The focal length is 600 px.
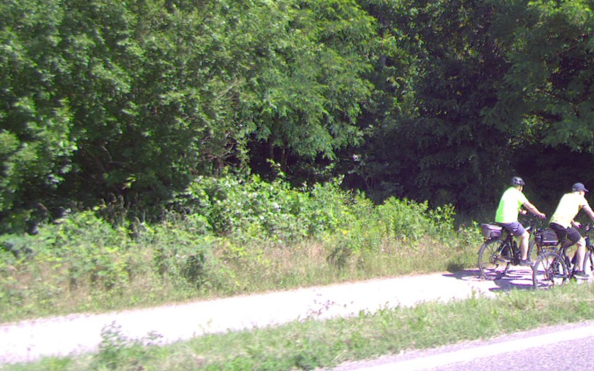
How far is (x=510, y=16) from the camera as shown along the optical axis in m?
14.7

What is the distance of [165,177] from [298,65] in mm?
6171

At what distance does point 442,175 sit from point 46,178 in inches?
430

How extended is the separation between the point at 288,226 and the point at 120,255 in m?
2.96

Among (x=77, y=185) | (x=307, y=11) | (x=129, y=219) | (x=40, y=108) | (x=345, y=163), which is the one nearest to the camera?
(x=40, y=108)

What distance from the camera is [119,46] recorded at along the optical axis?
12.0 metres

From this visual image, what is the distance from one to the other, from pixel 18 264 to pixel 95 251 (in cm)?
100

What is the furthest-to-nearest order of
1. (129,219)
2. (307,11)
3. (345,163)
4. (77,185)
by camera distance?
(345,163) → (307,11) → (77,185) → (129,219)

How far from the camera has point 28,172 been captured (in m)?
11.5

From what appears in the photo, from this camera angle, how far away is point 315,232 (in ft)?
42.0

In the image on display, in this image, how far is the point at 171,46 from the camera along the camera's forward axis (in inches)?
418

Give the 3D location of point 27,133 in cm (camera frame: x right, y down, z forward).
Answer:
(-448, -88, 1116)

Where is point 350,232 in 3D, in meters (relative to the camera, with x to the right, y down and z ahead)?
(1.13, 0.94, 12.53)

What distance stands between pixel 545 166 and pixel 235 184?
11.0 meters

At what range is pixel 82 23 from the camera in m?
11.2

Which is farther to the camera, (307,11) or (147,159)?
(307,11)

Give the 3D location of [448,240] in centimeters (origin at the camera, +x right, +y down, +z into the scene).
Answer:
(324, 114, 1249)

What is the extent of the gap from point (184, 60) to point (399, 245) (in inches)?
201

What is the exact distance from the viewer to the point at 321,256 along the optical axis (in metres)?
11.2

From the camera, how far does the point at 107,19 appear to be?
36.9ft

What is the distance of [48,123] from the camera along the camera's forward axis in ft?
31.4

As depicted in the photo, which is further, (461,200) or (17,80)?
(461,200)

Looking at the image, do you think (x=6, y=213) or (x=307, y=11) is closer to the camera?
(x=6, y=213)
